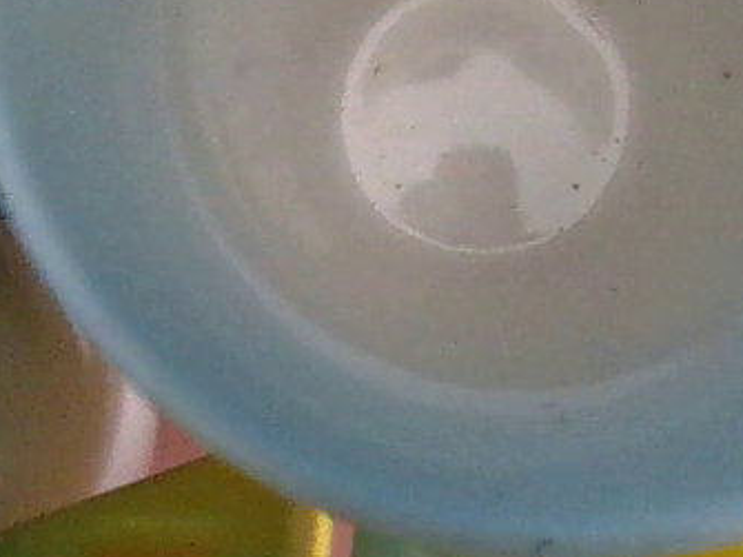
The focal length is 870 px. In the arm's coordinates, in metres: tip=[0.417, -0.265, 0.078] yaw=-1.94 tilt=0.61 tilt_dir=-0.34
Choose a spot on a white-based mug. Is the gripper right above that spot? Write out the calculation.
White-based mug: pixel (533, 65)
Spot straight below the gripper: (415, 480)
Offset right in the picture ~ 0.015 m
Offset up in the picture ~ 0.050 m
Picture right, in the arm's axes = (cos(yaw), sin(yaw)) = (cos(-1.94), sin(-1.94)) = (-0.361, -0.933)
Picture up, in the arm's axes = (-sin(yaw), cos(yaw)) = (0.933, -0.361)
Move = offset right * picture right + offset up * picture up = 0.015 * (-0.361, -0.933) + 0.050 * (0.933, -0.361) = (0.041, -0.032) m
Goal = tip + move = (0.417, -0.265) + (0.041, -0.032) = (0.458, -0.297) m
Length of the move = sqrt(0.041**2 + (-0.032)**2) = 0.052 m
Lined up (within 0.02 m)? 0.052 >= 0.02, so no
